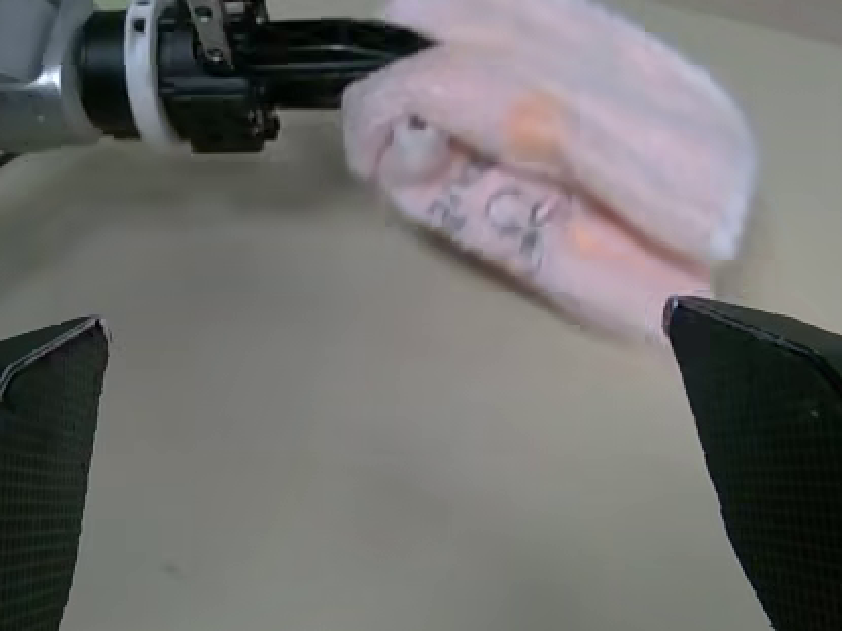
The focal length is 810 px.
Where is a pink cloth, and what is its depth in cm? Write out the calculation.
Location: (548, 138)
Edges: (410, 57), (737, 248)
Span in the image = √((737 − 410)² + (248 − 57)²) = 379 px
Physical span ≈ 13.7 cm
Distance = focal length × physical span / span in the image = 810 × 13.7 / 379 = 29.3 cm
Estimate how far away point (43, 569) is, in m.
0.076
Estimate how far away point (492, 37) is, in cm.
31.2
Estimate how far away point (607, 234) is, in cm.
30.1
